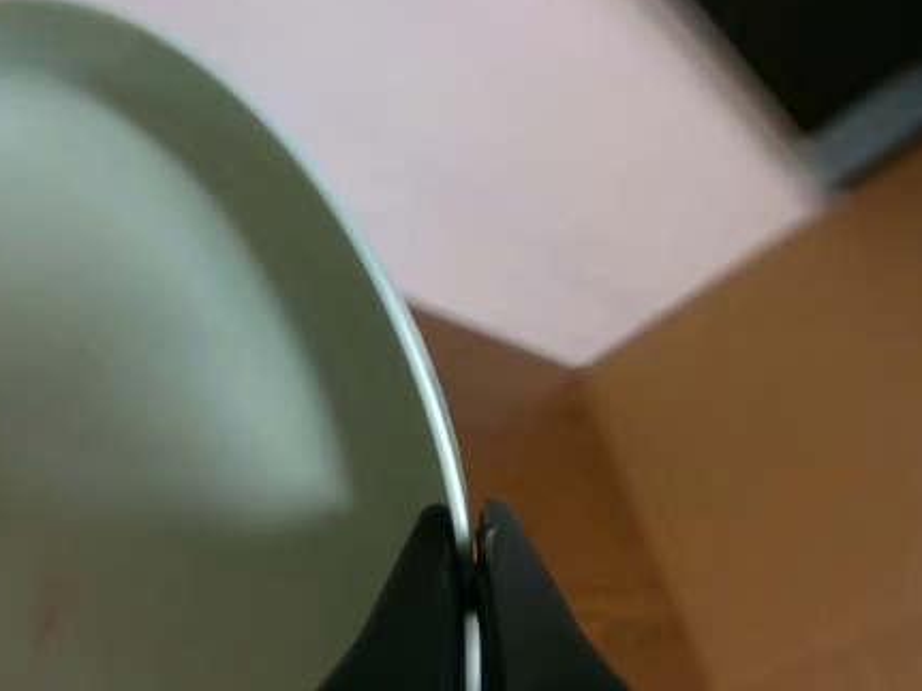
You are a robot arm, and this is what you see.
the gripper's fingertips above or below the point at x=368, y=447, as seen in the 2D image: below
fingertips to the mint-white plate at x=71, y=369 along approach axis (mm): 27
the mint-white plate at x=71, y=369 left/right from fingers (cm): left by 6.3
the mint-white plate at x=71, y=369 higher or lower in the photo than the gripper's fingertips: higher
